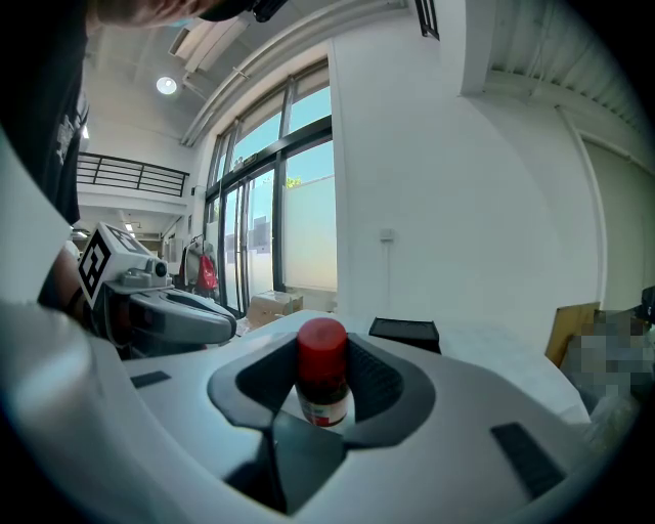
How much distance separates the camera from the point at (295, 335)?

3.7 inches

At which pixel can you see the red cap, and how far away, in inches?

(321, 379), 3.2 inches

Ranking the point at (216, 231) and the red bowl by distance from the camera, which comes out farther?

This photo doesn't show any red bowl.

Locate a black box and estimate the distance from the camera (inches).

(404, 331), 19.7 inches

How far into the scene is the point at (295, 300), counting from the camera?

56.0 inches

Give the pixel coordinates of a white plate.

I don't see any white plate in this image.

